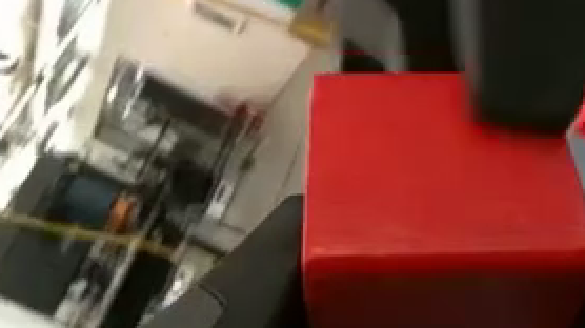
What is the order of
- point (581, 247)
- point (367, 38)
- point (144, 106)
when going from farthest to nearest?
point (144, 106), point (367, 38), point (581, 247)

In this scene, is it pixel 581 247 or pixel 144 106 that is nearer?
pixel 581 247

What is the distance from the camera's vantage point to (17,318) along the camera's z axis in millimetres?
2911

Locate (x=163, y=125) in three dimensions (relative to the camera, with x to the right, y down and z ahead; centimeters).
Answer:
(-91.9, -29.3, 506.8)

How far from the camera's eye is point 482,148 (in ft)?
0.259

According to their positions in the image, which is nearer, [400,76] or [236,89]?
[400,76]

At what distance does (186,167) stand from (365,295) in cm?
503.9

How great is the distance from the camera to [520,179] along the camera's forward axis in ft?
0.247

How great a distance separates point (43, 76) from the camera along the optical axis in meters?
4.514

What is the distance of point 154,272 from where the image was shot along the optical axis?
2985 mm

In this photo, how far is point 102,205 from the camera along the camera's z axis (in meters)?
2.980

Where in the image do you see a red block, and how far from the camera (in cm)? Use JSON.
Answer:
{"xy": [438, 223], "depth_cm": 7.2}

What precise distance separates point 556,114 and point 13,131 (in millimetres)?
4573

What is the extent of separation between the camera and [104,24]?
485.4 centimetres

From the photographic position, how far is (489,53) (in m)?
0.079

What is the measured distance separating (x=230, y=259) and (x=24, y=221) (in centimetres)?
303.0

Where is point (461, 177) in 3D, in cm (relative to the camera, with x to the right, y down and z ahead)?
(1.9, 0.2, 7.6)
